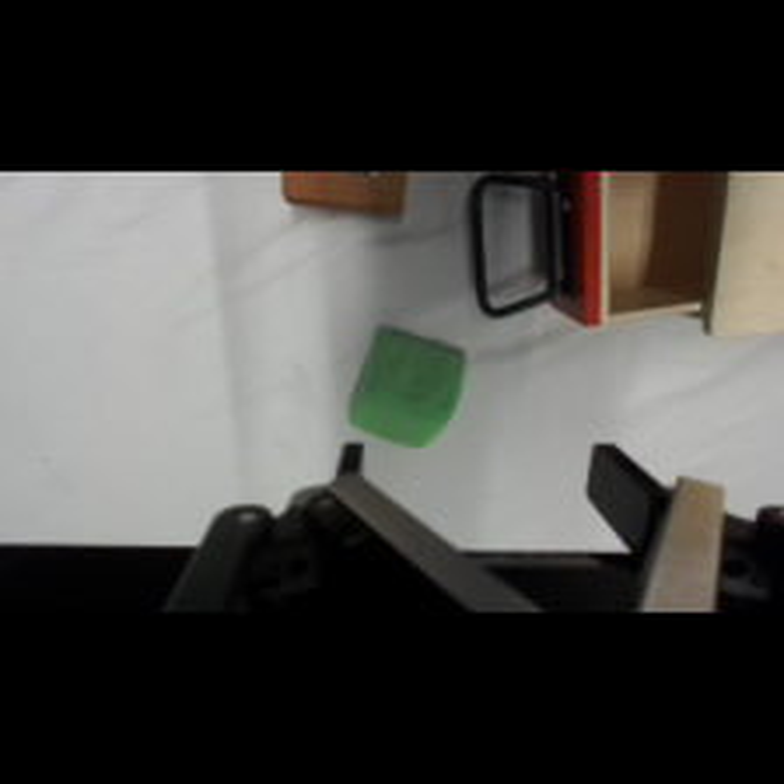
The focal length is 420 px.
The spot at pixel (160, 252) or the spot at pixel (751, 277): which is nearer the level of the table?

The spot at pixel (160, 252)

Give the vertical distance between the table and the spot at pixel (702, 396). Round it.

0in

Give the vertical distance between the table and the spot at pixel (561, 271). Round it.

2in

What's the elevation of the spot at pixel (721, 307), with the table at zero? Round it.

4in

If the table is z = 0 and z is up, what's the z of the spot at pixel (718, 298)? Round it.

4in

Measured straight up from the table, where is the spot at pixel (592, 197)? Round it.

4in

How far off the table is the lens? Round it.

15in

